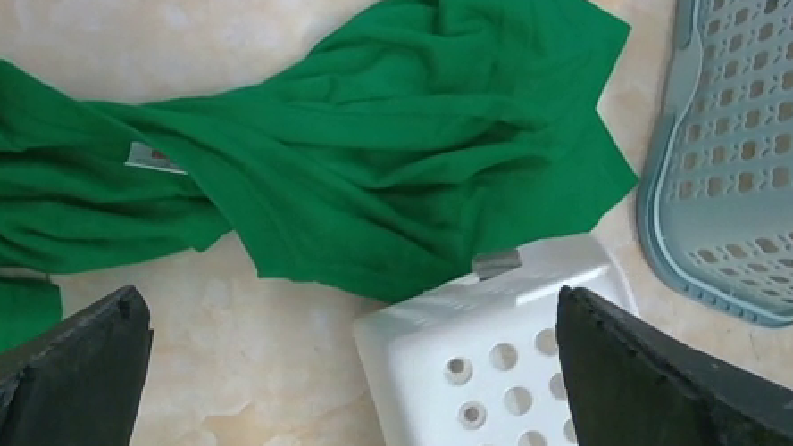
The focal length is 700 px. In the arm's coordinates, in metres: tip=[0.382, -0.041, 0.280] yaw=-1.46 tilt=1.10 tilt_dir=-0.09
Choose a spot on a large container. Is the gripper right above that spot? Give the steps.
Large container: pixel (776, 193)
Spot straight below the gripper: (189, 332)
Offset right in the picture ≈ 0.343 m
Offset up in the picture ≈ 0.086 m
Picture right, in the arm's axes = (cos(yaw), sin(yaw)) = (cos(-1.46), sin(-1.46)) = (0.111, -0.994)
Picture up, in the arm's axes = (-sin(yaw), cos(yaw)) = (0.994, 0.111)
Move = offset right × picture right + offset up × picture up = 0.343 × (0.111, -0.994) + 0.086 × (0.994, 0.111) = (0.124, -0.331) m
Goal = tip + move = (0.382, -0.041) + (0.124, -0.331) = (0.506, -0.372) m
Distance to move = √(0.124² + (-0.331)²) = 0.353 m
Lined up (within 0.02 m)? 0.353 ≥ 0.02, so no
